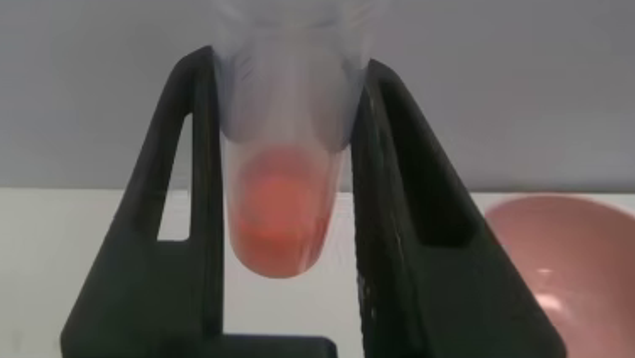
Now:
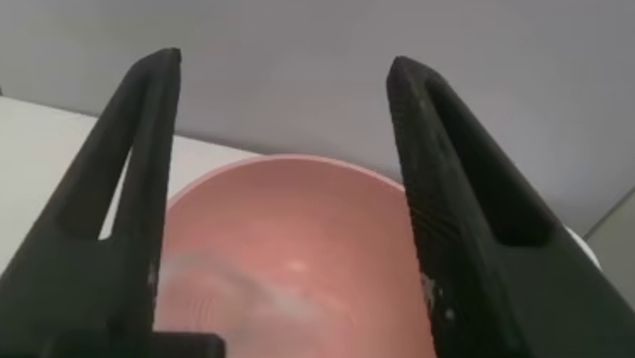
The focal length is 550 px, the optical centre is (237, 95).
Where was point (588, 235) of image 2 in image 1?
out of view
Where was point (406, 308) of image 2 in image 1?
[626, 284]
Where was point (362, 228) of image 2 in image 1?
[580, 236]
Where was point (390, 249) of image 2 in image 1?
[604, 246]
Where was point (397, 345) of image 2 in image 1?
[628, 311]
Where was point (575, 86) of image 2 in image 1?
out of view
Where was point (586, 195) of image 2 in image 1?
out of view
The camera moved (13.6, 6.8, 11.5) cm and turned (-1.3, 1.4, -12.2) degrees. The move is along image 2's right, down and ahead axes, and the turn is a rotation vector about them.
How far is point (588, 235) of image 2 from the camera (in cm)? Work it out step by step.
In image 1: out of view, so can't triangulate
Depth ~ 36.3 cm
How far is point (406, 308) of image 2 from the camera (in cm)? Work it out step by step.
In image 1: (626, 284)
Lens distortion: small
Without the rotation = (626, 284) rotated by (1.3, -1.4, 12.2) degrees = (557, 342)
Disparity in x = 557 - 406 = 151 px
Pixels from centre = 557 - 237 = 320 px
Depth = (focal length * move right - pixels from centre * move ahead) / disparity = (550 * 13.6 - 320 * 11.5) / 151 = (7480 - 3680) / 151 = 3800 / 151 = 25.2 cm
